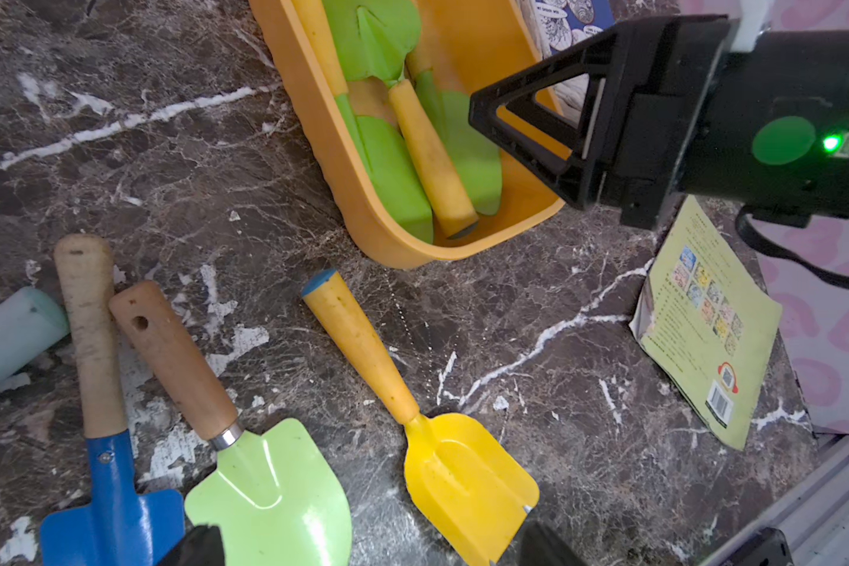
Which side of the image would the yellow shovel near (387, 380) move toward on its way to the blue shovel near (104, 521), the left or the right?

Left

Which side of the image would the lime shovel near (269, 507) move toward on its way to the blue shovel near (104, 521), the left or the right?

Left

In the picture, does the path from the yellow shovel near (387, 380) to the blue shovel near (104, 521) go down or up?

Down

